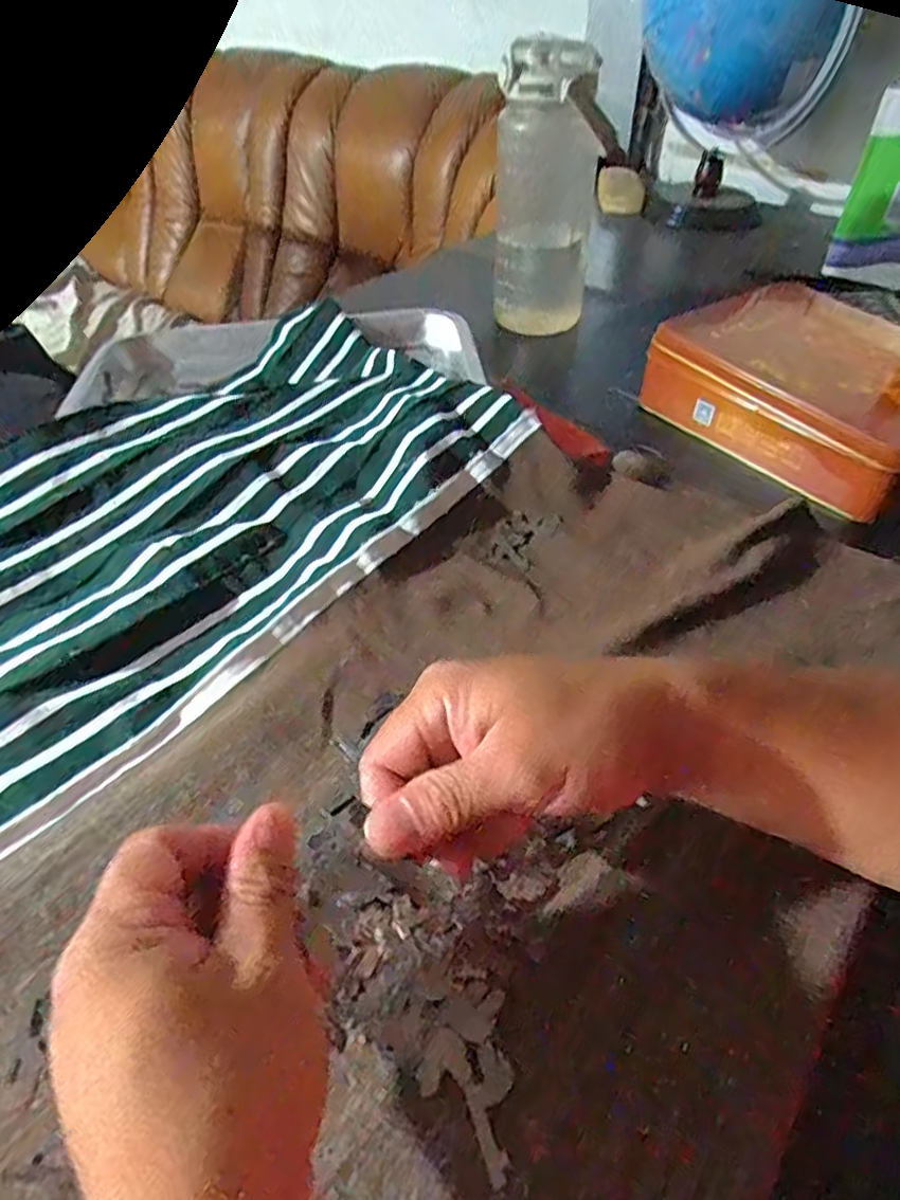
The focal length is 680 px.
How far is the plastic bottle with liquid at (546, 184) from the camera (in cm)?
69.5
